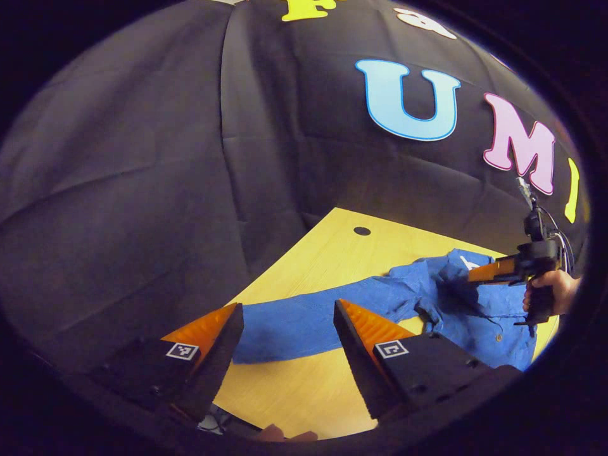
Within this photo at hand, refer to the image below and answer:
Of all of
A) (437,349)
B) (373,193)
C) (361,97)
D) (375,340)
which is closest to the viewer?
(437,349)

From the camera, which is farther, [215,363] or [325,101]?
[325,101]

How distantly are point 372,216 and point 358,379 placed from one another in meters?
0.670

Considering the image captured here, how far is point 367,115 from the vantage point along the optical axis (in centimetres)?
50.0

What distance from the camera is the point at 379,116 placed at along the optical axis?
0.486m

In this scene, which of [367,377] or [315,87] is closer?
[367,377]

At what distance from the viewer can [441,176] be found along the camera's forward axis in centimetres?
50.5

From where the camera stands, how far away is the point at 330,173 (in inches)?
26.47

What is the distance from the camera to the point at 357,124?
1.749 ft

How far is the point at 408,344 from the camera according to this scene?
2.69 inches

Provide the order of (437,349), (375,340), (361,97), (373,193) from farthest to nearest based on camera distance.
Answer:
(373,193) → (361,97) → (375,340) → (437,349)

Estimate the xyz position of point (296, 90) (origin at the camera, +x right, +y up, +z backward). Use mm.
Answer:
(-11, 519, -526)

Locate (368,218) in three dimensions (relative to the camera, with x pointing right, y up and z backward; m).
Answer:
(0.222, 0.039, -0.673)

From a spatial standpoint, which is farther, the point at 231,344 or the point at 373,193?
the point at 373,193

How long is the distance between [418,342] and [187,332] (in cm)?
11.7

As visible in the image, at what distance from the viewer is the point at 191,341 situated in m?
0.075

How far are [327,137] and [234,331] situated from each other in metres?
0.649

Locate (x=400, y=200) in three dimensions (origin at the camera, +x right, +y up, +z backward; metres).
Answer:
(0.324, 0.106, -0.619)

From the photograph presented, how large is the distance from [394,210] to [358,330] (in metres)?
0.637

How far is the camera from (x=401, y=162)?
21.46 inches

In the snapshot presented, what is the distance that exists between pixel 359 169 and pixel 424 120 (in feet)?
0.946

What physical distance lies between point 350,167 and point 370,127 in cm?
16.7

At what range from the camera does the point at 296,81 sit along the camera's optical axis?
50.4 centimetres
